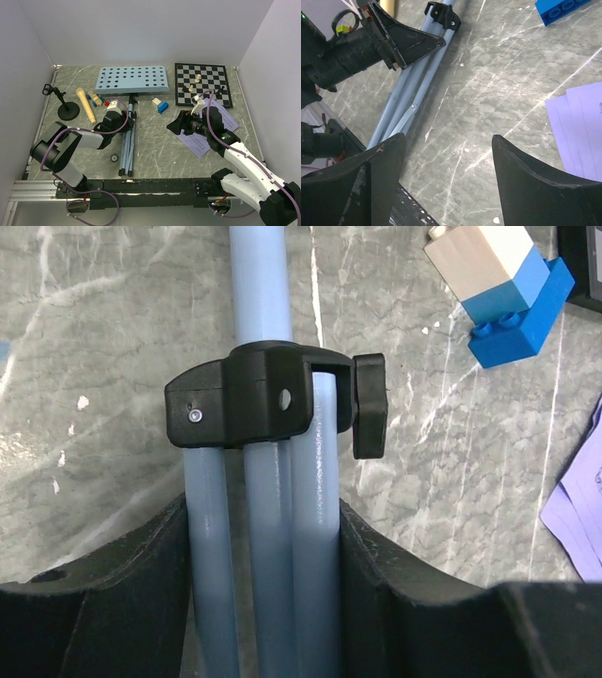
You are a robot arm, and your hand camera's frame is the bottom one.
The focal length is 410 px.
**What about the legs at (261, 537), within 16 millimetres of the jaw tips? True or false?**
false

